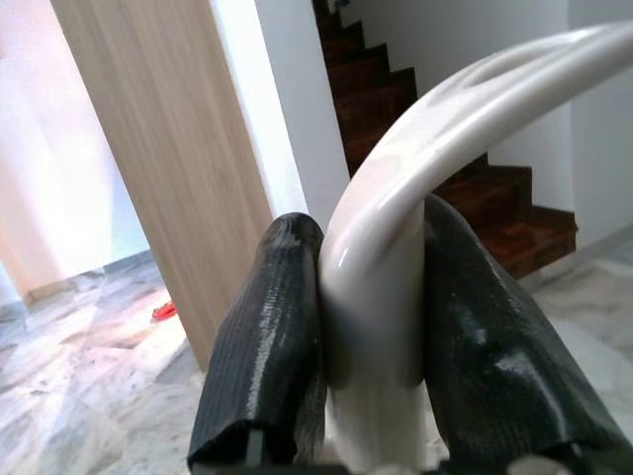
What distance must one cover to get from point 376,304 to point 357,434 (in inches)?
1.36

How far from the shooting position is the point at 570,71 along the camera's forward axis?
0.291ft

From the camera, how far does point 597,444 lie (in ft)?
0.257

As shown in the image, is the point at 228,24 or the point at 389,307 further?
the point at 228,24

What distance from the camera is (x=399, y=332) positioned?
0.068m

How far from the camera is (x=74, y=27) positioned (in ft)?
3.794

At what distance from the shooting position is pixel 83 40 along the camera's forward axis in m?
1.171

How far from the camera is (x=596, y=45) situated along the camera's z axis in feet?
0.284

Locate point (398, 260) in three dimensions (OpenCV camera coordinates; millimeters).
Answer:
(13, 5, 62)

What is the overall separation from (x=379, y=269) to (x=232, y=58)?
1.332m

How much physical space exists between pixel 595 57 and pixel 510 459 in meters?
0.088

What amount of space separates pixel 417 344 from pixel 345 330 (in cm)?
1.3

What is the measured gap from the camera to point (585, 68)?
3.48 inches

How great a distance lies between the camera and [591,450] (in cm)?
7.8

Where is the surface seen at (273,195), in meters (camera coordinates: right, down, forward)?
(-0.143, -0.115, 1.333)

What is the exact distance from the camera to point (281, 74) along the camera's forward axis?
0.987 metres

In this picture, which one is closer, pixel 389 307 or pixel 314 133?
pixel 389 307

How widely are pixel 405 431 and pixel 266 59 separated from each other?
1026 millimetres

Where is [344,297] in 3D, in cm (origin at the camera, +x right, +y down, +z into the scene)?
(0.5, 1.1, 6.6)
